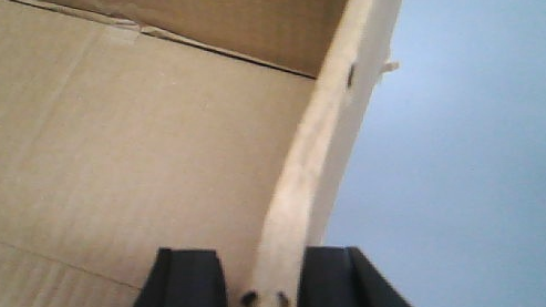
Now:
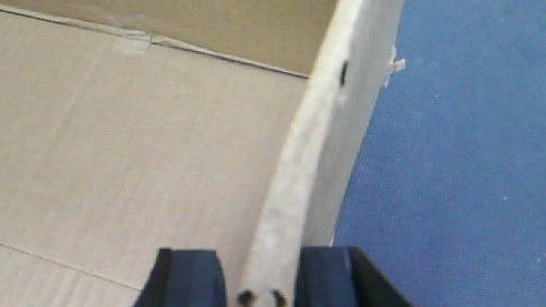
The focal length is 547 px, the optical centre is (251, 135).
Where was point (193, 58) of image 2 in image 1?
[188, 49]
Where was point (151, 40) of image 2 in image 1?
[140, 30]
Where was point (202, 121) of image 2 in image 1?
[197, 115]
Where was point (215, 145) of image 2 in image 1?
[211, 140]
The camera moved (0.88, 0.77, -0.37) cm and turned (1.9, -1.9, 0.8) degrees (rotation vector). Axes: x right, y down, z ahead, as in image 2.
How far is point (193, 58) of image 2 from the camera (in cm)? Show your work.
Match in image 1: (188, 49)
Lens distortion: small
Without the rotation = (188, 49) rotated by (-1.9, 1.9, -0.8) degrees = (206, 69)
Disparity in x = 206 - 193 = 13 px
Pixels from centre = 206 - 251 = -45 px
Depth = (focal length × move right - pixels from centre × move ahead) / disparity = (547 × 0.88 - (-45) × (-0.37)) / 13 = (481.36 - 16.65) / 13 = 464.71 / 13 = 35.7 cm
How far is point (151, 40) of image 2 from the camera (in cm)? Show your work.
Match in image 1: (140, 30)
Lens distortion: small
Without the rotation = (140, 30) rotated by (-1.9, 1.9, -0.8) degrees = (158, 51)
Disparity in y = 51 - 40 = 11 px
Pixels from centre = 51 - 135 = -84 px
Depth = (focal length × move down - pixels from centre × move ahead) / disparity = (547 × 0.77 - (-84) × (-0.37)) / 11 = (421.19 - 31.08) / 11 = 390.11 / 11 = 35.5 cm
